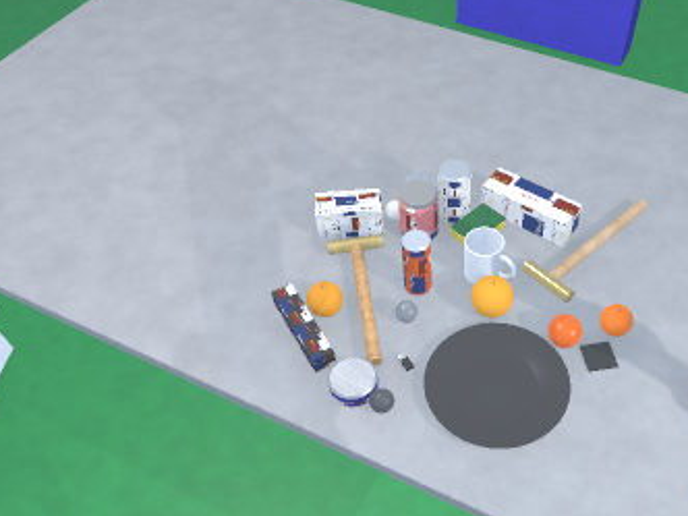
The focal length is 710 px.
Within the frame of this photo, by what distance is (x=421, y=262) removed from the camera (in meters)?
1.271

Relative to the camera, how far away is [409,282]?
1323 millimetres

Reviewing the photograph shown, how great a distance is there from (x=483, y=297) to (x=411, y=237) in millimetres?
169

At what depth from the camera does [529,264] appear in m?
1.334

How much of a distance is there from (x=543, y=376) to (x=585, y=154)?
609 millimetres

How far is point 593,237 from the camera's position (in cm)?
136.5

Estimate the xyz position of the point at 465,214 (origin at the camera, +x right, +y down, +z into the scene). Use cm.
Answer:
(25.3, -9.0, 144.8)

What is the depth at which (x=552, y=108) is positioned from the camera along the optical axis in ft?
5.501

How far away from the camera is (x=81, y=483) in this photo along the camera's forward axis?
206.6 centimetres

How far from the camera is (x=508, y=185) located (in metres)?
1.426

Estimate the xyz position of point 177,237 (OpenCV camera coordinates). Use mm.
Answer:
(-334, -40, 1517)

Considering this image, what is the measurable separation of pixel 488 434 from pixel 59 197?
1.064 m

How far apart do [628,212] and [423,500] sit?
38.76 inches

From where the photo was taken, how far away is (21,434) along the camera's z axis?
2.200 metres

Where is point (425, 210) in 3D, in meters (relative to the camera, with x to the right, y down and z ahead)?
(0.161, -0.092, 1.366)

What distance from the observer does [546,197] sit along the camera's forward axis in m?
1.392
